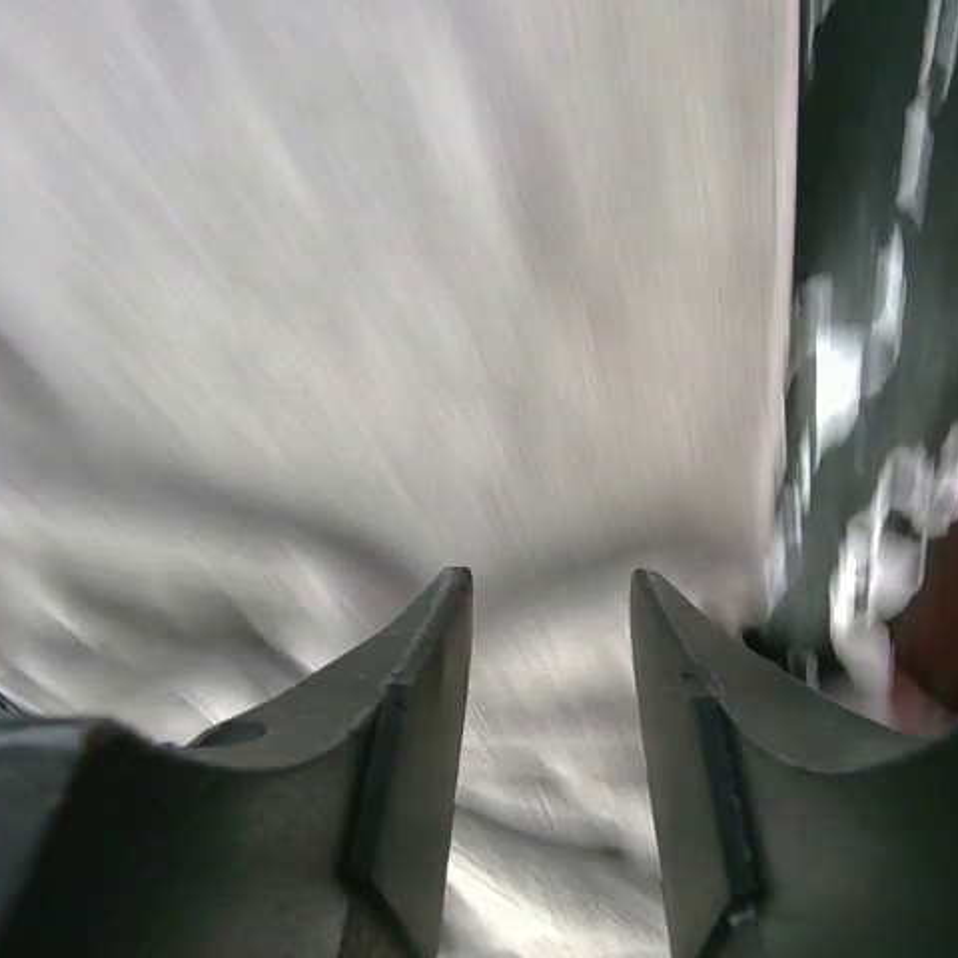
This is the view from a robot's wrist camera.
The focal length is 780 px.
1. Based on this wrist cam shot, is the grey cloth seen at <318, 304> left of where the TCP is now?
Yes
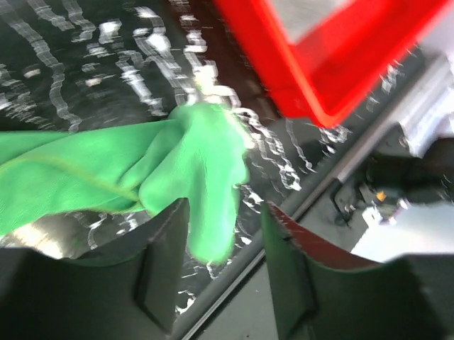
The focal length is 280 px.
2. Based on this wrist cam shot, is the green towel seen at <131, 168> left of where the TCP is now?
Yes
